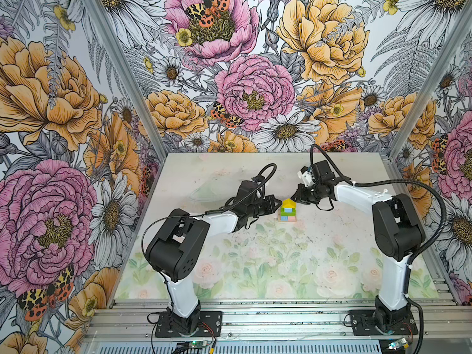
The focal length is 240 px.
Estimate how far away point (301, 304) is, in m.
0.820
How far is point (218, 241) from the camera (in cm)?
93.0
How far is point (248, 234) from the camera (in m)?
0.953
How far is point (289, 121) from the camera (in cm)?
111.6
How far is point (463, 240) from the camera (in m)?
0.835
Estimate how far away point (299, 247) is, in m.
0.918
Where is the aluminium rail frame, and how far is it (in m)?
(243, 320), 0.776 m
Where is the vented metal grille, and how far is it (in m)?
(372, 350), 0.718 m
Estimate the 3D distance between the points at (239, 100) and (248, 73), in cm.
12.7
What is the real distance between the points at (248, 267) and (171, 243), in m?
0.422
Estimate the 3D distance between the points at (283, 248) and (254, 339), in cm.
30.6
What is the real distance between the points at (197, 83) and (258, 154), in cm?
45.6
